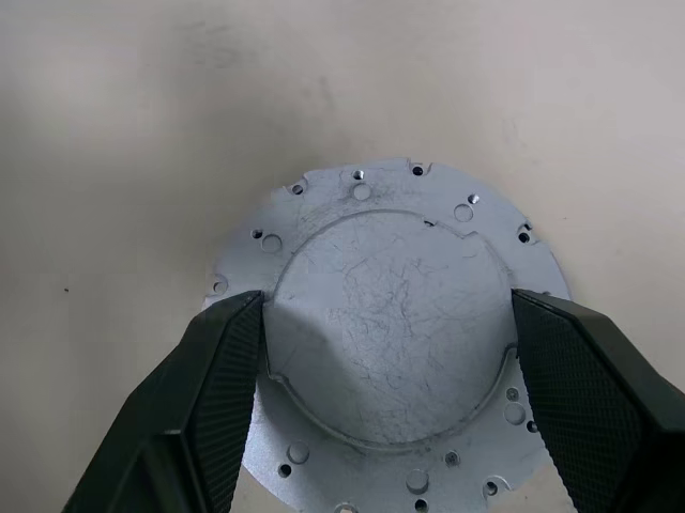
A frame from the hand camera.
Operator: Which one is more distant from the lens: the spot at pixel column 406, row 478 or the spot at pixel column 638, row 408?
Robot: the spot at pixel column 406, row 478
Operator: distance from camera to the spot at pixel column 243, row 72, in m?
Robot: around 0.154 metres
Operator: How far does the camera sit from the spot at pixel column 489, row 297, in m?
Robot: around 0.097 metres
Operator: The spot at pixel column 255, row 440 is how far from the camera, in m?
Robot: around 0.093 metres
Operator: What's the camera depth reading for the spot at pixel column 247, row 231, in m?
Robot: around 0.107 metres
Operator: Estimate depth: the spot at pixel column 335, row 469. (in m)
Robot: around 0.090 metres
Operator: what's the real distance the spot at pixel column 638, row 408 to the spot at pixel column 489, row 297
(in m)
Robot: around 0.041 metres
